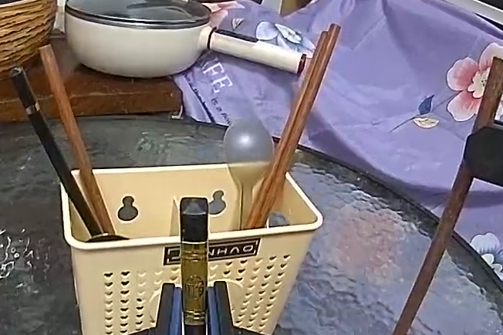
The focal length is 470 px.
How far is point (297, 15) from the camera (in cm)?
114.7
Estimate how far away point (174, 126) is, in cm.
71.8
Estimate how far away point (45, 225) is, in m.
0.479
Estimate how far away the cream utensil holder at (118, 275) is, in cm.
26.3
